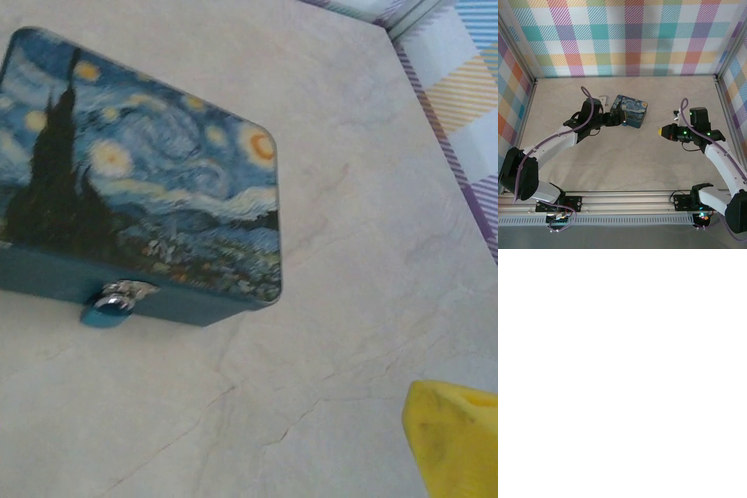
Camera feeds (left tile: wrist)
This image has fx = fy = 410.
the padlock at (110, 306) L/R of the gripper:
left
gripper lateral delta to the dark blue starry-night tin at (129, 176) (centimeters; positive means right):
-4
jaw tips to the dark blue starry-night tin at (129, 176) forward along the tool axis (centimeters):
14
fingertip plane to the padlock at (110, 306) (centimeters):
13
